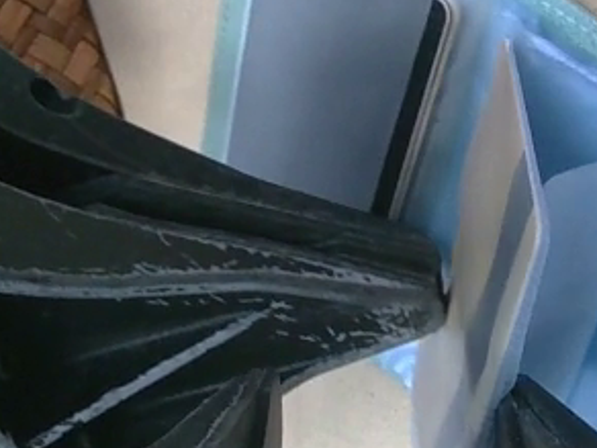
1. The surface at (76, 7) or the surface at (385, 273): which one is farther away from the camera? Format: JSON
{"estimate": "surface at (76, 7)"}
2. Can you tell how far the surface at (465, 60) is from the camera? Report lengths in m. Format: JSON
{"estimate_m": 0.165}
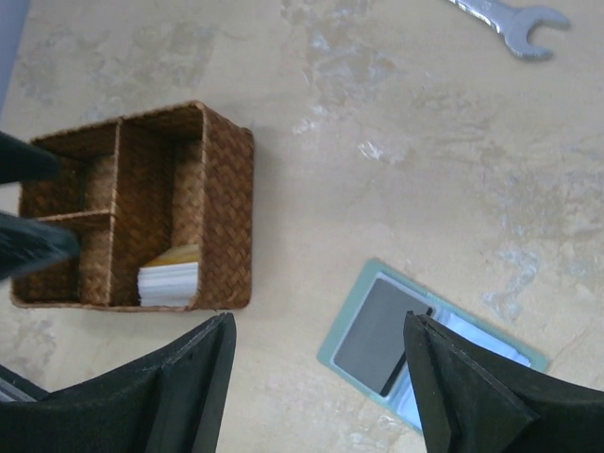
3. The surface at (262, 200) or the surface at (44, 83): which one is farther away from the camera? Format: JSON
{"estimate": "surface at (44, 83)"}
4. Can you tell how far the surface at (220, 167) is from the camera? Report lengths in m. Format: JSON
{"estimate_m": 0.383}
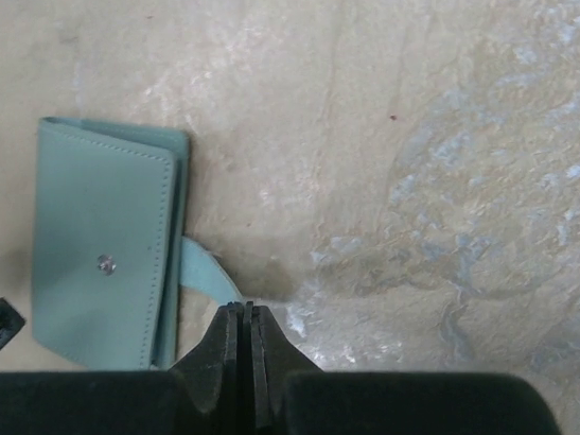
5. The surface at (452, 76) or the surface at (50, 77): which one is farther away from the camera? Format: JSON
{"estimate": "surface at (50, 77)"}
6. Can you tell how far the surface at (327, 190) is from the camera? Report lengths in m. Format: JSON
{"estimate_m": 0.163}
